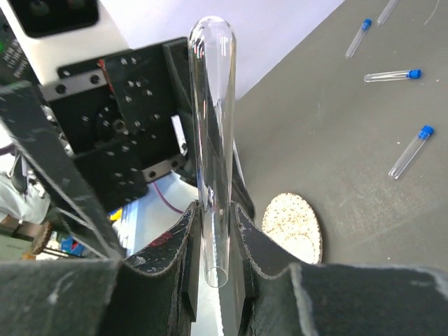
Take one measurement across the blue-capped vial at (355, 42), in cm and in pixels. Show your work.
True size ≈ 8.6 cm
Edges: (347, 58), (369, 19)
Size in pixels = √((369 − 347)² + (58 − 19)²) = 45 px
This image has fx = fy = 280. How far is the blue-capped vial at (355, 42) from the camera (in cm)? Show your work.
Depth = focal length × true size / size in pixels = 280 × 8.6 / 45 = 53.5 cm
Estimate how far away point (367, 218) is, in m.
0.391
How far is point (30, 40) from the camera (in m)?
0.158
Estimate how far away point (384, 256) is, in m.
0.356
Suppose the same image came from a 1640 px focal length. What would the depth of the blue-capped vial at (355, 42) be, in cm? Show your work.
Depth = focal length × true size / size in pixels = 1640 × 8.6 / 45 = 313.4 cm
